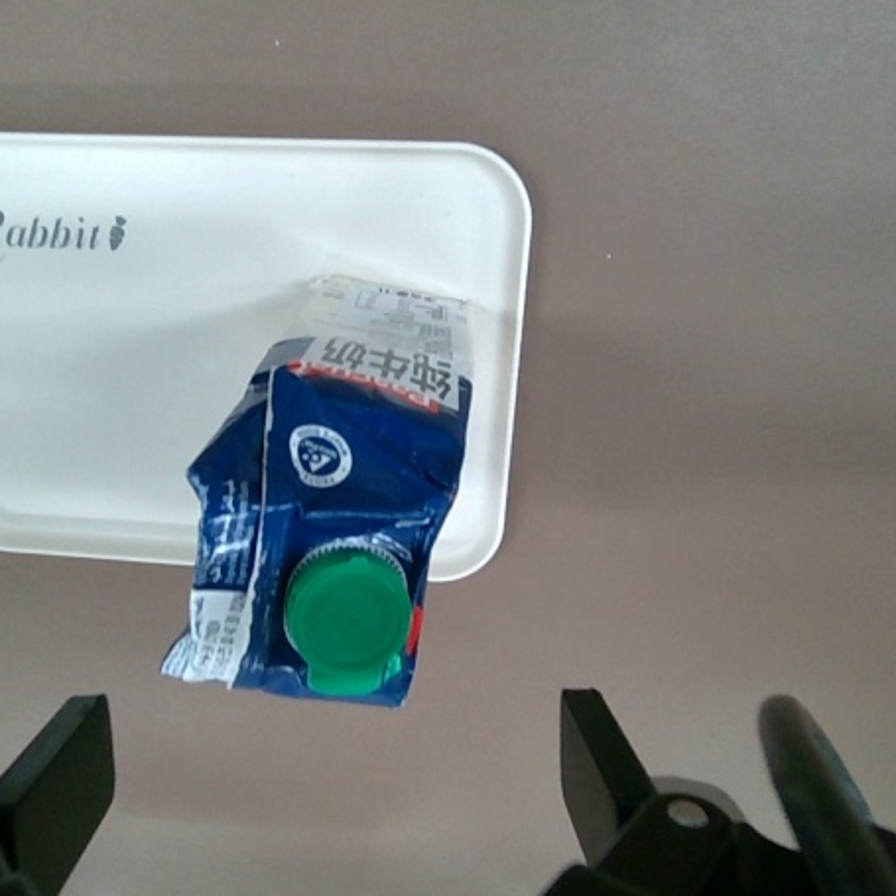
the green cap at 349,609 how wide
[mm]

30 mm

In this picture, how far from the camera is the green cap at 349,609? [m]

0.185 m

